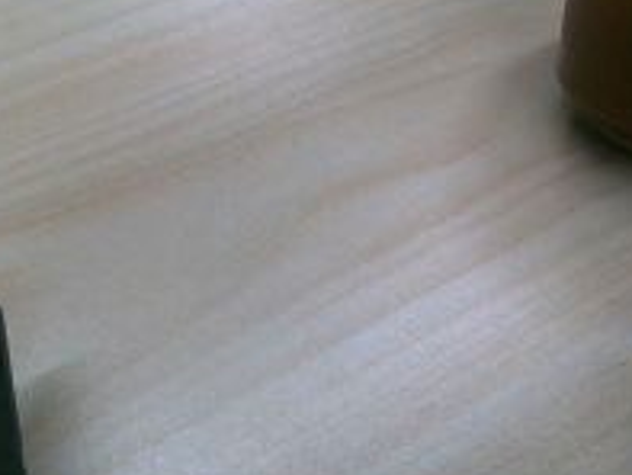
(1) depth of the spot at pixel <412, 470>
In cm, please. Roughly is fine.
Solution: Estimated at 10cm.
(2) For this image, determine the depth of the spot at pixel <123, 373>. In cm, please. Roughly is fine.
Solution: Close to 10cm.
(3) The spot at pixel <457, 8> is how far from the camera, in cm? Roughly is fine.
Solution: Its depth is about 15cm.
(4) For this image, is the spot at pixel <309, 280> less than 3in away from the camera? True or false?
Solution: false
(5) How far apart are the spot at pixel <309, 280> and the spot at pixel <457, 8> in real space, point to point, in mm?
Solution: That's roughly 69mm.
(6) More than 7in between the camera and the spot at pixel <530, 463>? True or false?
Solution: false
